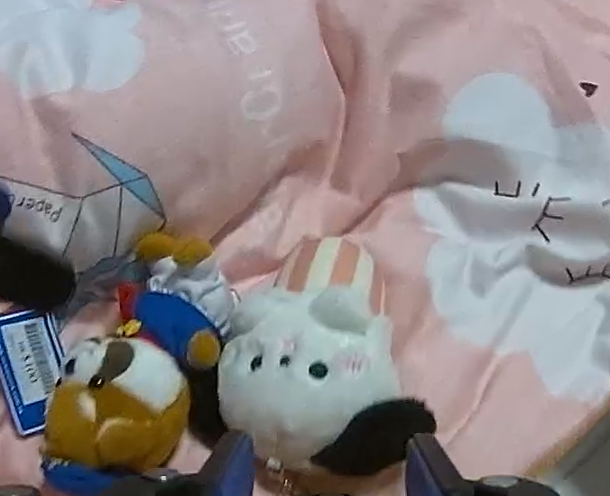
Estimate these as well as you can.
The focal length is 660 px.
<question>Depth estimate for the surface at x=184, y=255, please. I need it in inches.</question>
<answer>About 12.5 inches</answer>
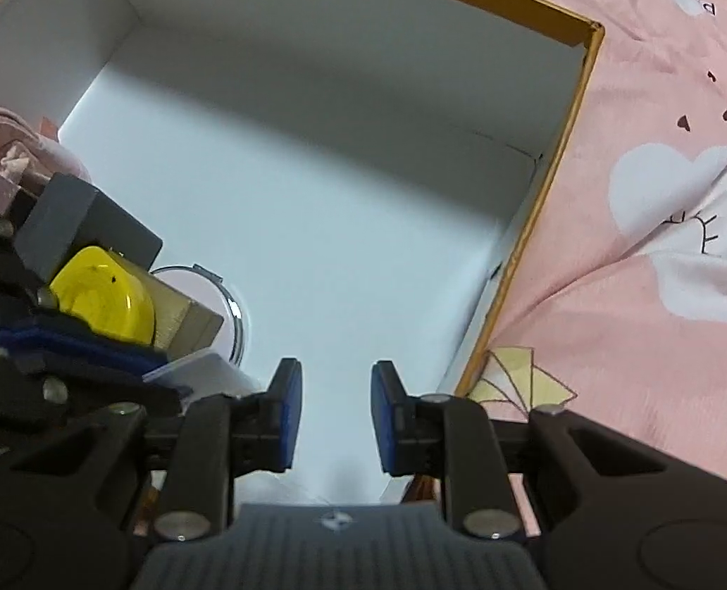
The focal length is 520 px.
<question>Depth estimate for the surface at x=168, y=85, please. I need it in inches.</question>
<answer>About 12.1 inches</answer>
